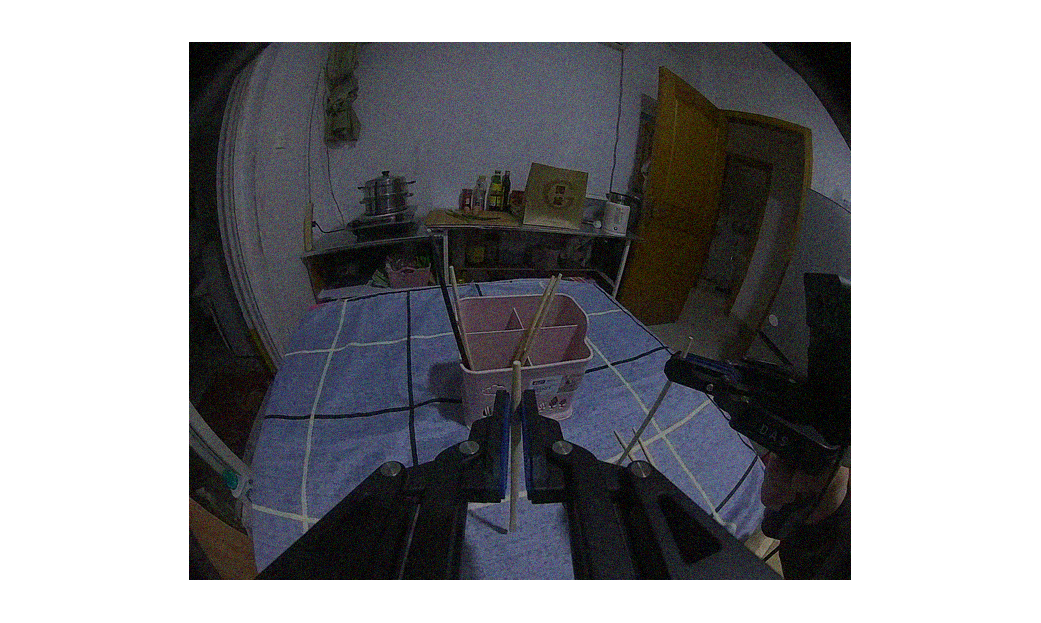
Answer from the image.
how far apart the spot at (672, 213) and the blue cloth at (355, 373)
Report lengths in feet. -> approximately 5.9 feet
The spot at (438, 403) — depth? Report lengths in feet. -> approximately 1.1 feet
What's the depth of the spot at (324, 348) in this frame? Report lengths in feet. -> approximately 1.2 feet
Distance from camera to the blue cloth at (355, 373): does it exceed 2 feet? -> no
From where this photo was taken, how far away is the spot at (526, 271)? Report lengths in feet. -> approximately 5.3 feet
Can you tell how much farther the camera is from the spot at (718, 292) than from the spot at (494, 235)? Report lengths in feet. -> approximately 4.9 feet
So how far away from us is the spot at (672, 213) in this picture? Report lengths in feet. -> approximately 4.3 feet
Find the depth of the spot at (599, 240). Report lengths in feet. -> approximately 5.4 feet
